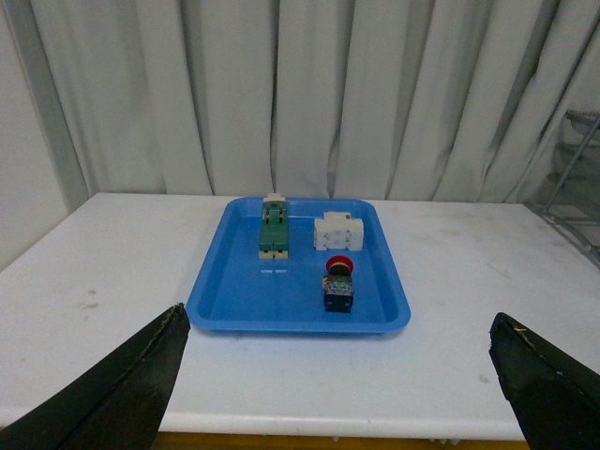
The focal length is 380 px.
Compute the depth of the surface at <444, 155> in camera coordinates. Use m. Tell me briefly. The surface at <444, 155> has a depth from the camera of 0.702 metres.
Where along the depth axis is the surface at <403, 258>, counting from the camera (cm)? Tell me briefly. The depth of the surface at <403, 258> is 58.4 centimetres.
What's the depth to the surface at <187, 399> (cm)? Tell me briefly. The surface at <187, 399> lies at roughly 36.7 centimetres from the camera.
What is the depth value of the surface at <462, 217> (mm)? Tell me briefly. The surface at <462, 217> appears at a camera distance of 699 millimetres.
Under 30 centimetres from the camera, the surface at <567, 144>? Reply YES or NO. NO
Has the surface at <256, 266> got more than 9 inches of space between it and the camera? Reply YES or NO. YES
